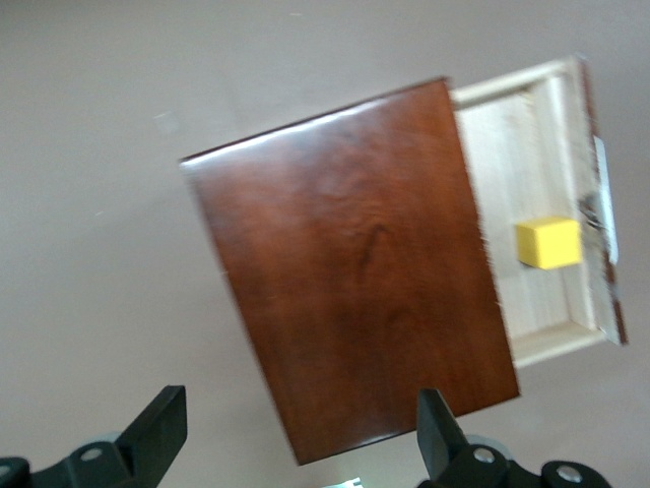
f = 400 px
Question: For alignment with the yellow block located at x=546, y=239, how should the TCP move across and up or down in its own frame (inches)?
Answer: You'd move 10.1 in to the right and 1.9 in up.

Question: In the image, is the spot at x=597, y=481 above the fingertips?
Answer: No.

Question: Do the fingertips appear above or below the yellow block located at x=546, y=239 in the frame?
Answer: The fingertips appear below the yellow block located at x=546, y=239 in the frame.

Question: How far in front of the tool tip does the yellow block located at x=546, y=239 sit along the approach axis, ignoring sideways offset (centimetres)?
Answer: Around 28.3 cm forward.

